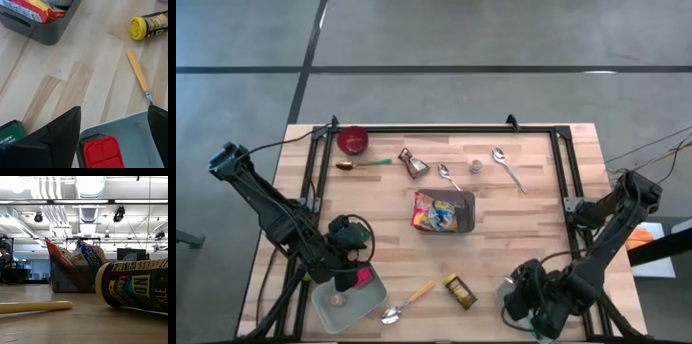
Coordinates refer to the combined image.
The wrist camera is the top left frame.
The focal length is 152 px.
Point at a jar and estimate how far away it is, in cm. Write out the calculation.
Position in the image: (153, 24)
Endpoints: (151, 14), (156, 35)
Apparent span = sqrt((156 - 151)^2 + (35 - 14)^2) = 22 px
Physical span: about 4.8 cm
Depth = focal length * physical span / apparent span = 152 * 4.8 / 22 = 33.2 cm
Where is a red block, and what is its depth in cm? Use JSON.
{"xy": [100, 151], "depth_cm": 19.6}
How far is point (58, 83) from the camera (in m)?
0.293
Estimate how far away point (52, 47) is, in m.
0.309
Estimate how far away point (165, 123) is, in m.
0.083
